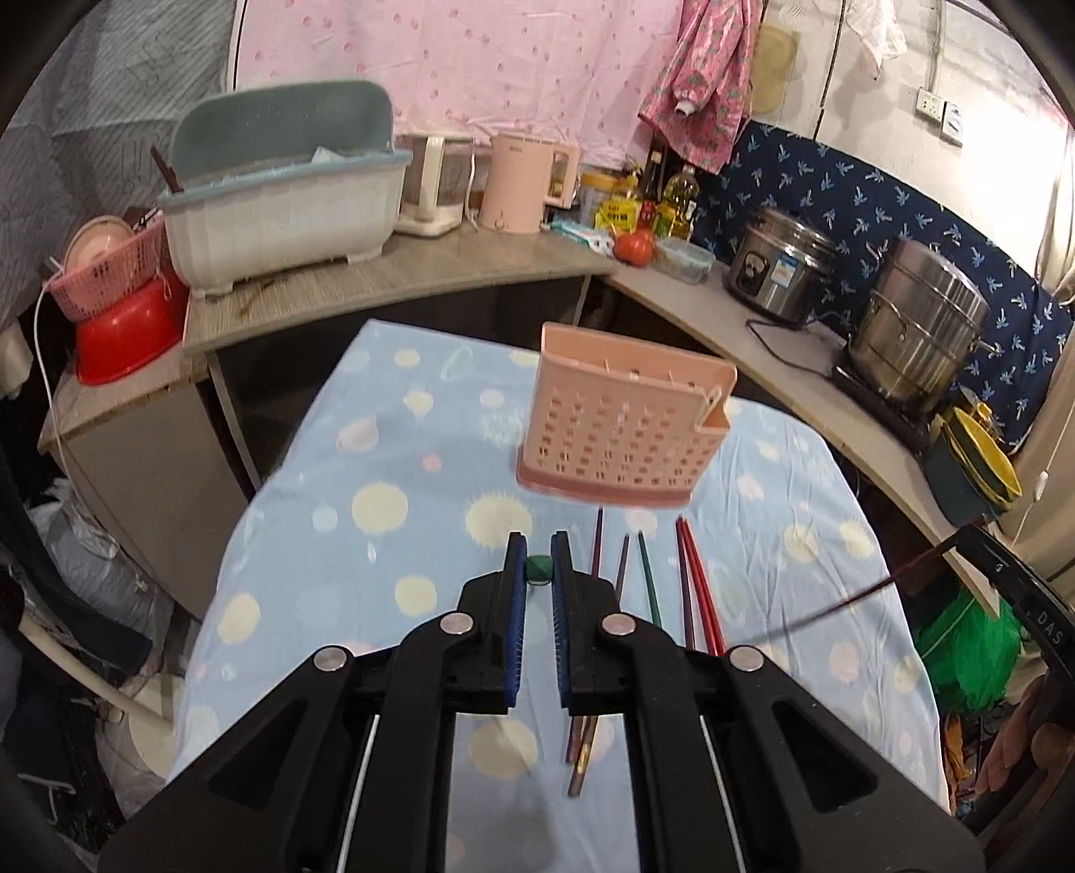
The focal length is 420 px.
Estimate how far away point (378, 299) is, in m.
0.535
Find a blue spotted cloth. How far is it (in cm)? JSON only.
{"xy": [394, 498], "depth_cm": 36.2}
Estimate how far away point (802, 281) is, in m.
0.788
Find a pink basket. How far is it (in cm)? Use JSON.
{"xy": [629, 420], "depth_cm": 34.3}
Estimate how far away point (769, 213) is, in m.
0.774
